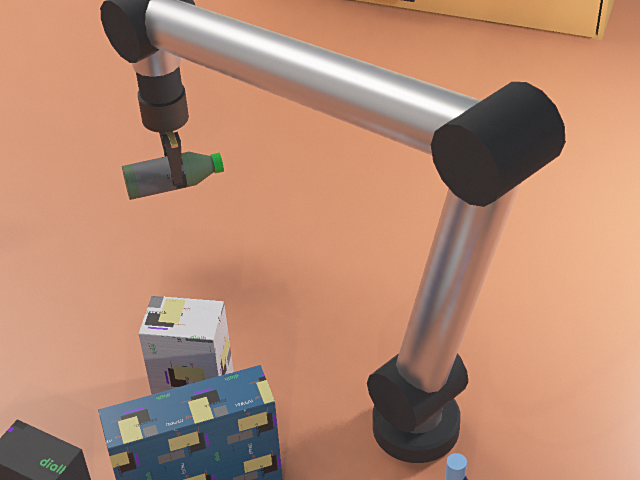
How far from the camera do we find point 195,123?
2007mm

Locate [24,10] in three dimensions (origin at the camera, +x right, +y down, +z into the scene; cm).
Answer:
(-59.8, -46.4, 230.1)

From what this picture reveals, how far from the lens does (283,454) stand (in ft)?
4.870

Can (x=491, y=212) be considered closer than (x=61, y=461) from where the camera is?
Yes

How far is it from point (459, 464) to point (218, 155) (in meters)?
0.672

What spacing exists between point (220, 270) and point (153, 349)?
0.994ft

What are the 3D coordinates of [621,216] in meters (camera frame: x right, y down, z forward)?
(0.476, -0.037, 1.793)

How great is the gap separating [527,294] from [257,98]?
0.657 m

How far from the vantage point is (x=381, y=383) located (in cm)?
141.1

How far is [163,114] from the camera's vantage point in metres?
1.565

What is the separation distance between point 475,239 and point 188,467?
46.0 cm

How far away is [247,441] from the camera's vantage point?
53.40 inches

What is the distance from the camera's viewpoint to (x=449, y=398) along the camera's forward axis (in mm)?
1427

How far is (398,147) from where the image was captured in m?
1.938

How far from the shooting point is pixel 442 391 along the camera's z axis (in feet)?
4.619

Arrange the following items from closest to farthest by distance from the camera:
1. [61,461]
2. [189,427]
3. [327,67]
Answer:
[327,67]
[189,427]
[61,461]

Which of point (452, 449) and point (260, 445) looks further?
point (452, 449)
